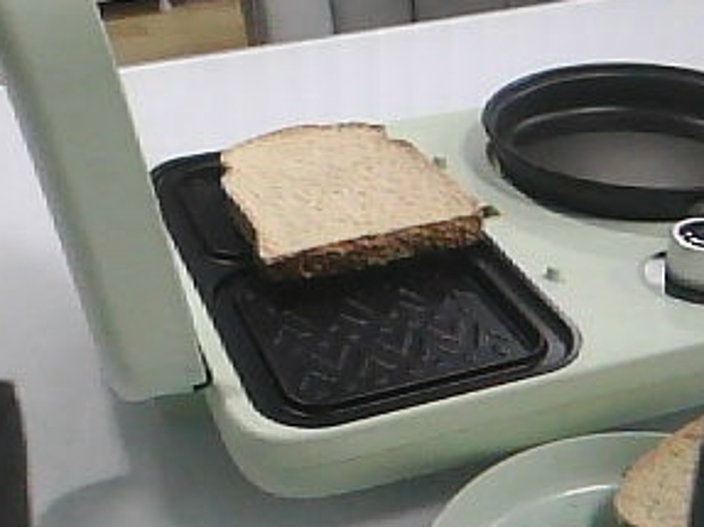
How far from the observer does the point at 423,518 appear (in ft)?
1.585

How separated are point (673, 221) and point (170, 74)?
1.528ft

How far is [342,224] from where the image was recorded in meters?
0.542

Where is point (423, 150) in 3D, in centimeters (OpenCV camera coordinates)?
(3.8, -6.0, 64.1)

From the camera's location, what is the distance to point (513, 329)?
0.496m

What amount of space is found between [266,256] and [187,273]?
0.130 ft

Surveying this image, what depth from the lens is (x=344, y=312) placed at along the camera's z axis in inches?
20.17

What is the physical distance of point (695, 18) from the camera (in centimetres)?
99.9

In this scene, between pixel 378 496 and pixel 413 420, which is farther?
pixel 378 496

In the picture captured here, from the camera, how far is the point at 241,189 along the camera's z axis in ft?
1.900

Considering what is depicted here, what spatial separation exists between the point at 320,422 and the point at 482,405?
0.204 ft

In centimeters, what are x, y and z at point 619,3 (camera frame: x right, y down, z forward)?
(23.3, -22.6, 103.5)

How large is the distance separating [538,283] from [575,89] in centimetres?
20.2

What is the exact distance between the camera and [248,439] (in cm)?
43.9

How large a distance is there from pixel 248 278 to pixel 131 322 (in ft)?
0.513

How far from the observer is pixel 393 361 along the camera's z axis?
483 millimetres

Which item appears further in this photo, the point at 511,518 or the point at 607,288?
the point at 607,288

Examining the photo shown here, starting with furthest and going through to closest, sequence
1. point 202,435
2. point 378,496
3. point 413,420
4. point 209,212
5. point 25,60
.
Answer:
point 209,212 → point 202,435 → point 378,496 → point 413,420 → point 25,60

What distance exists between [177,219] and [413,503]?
0.604 ft

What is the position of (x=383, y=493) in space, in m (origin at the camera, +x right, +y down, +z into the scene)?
(0.013, 0.093, 0.493)

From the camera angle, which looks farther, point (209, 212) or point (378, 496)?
point (209, 212)

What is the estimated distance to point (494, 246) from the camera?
1.792 feet

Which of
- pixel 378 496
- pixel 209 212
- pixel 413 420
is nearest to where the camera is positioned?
pixel 413 420
